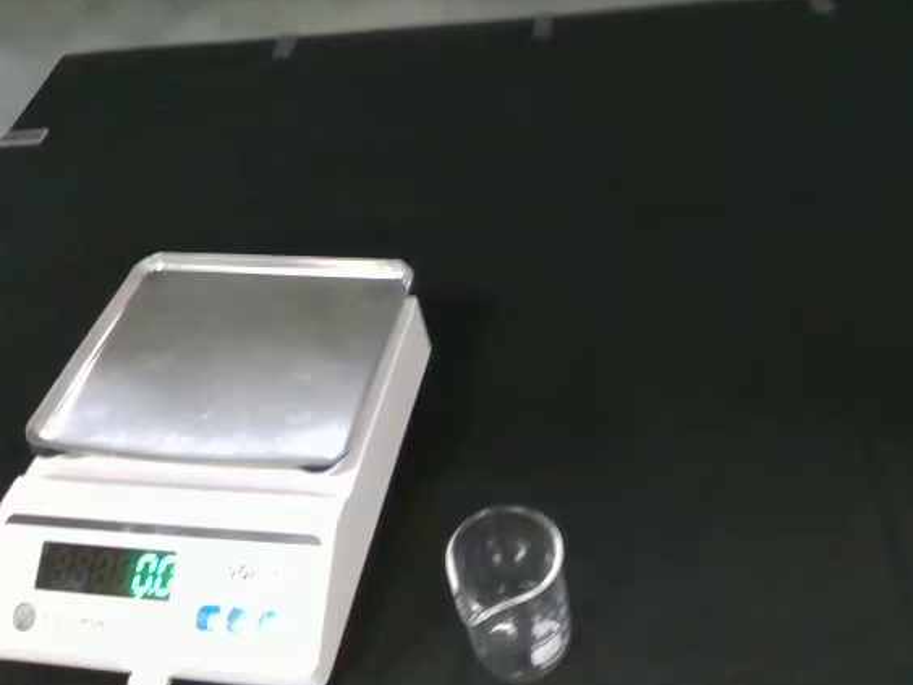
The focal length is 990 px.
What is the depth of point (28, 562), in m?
0.512
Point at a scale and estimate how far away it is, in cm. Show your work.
Location: (211, 468)
Edges: (36, 410), (379, 516)
Apparent size = sqrt((379 - 36)^2 + (516 - 410)^2) = 359 px
True size: about 19.4 cm
Depth = focal length * true size / apparent size = 990 * 19.4 / 359 = 53.5 cm
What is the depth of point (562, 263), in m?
0.707
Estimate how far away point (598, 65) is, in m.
0.900
